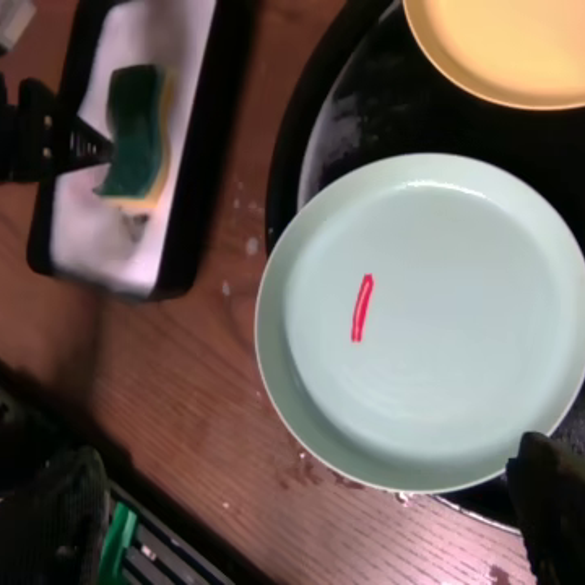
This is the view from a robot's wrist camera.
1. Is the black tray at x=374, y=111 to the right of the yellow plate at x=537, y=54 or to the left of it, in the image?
left
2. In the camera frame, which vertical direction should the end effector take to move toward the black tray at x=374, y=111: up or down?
up
